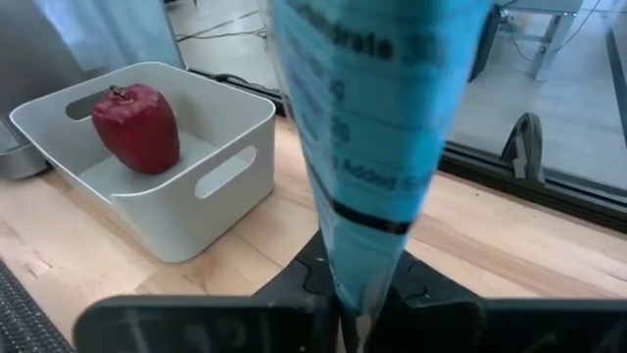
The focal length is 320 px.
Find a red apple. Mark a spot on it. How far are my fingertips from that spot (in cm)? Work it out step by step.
Where the fingertips would meet: at (348, 232), depth ≈ 10.9 cm
Red apple: at (138, 126), depth ≈ 27.2 cm
Ahead = object depth - fingertip depth = 27.2 - 10.9 = 16.3 cm
Right of the fingertips ≈ -16.6 cm
Down from the fingertips ≈ -6.4 cm
Distance = sqrt(ahead^2 + right^2 + down^2) = sqrt(16.3^2 + (-16.6)^2 + (-6.4)^2) = 24.1 cm
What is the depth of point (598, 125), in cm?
192.5
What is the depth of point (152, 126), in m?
0.279
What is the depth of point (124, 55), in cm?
35.2
